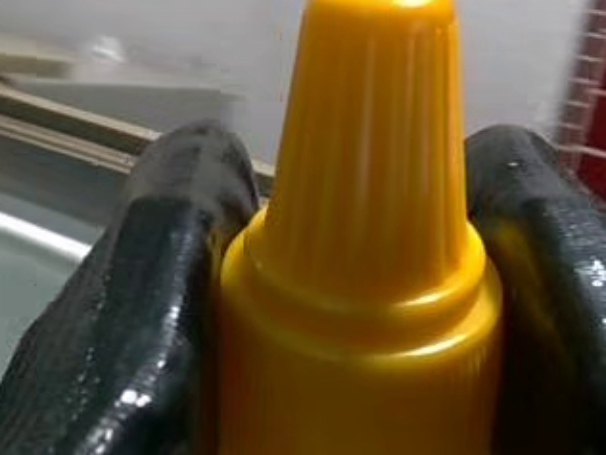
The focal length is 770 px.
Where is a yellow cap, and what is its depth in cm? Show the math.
Pixel: (361, 287)
Edge pixels: (227, 258), (486, 258)
Apparent span = 486 - 227 = 259 px
Real span ≈ 2.4 cm
Distance = focal length × real span / apparent span = 770 × 2.4 / 259 = 7.1 cm
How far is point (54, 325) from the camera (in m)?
0.063
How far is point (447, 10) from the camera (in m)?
0.066
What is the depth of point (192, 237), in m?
0.072
